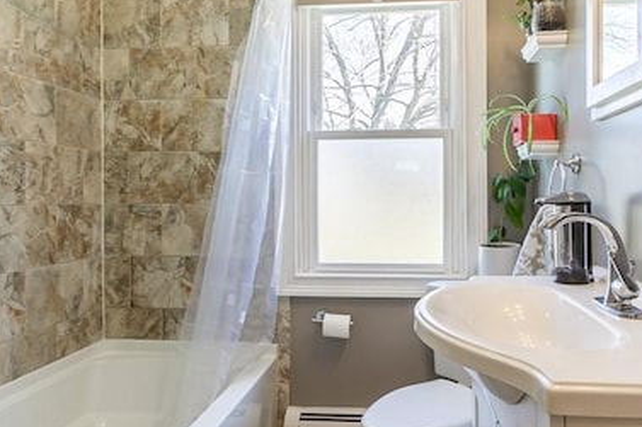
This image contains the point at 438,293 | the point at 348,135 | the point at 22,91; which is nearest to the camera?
the point at 438,293

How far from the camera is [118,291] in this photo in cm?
252

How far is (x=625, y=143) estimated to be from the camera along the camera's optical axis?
120 cm

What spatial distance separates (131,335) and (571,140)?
80.9 inches

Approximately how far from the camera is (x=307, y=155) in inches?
95.5

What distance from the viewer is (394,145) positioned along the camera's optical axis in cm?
239

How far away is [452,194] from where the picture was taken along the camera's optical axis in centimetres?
230

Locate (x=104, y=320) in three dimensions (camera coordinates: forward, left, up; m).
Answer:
(2.53, 0.98, -0.49)

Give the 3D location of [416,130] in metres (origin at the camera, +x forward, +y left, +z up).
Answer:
(2.35, -0.44, 0.38)

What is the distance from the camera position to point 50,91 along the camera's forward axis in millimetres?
2170

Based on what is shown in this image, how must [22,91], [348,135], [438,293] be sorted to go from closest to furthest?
[438,293], [22,91], [348,135]

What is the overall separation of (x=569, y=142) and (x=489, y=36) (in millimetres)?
793

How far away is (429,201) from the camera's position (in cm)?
236

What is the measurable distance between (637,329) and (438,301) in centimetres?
38

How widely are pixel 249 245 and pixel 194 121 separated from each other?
0.71 meters

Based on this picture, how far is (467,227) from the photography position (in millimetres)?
2237

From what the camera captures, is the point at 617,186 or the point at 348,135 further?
the point at 348,135

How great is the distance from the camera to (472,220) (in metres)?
2.23

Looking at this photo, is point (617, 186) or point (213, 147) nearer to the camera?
point (617, 186)

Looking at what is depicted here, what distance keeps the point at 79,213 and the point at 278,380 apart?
1129mm

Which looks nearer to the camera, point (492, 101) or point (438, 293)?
point (438, 293)

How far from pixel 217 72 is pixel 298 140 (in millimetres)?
484

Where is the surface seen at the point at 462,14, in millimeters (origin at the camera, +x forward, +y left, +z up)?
(2212, -623, 874)
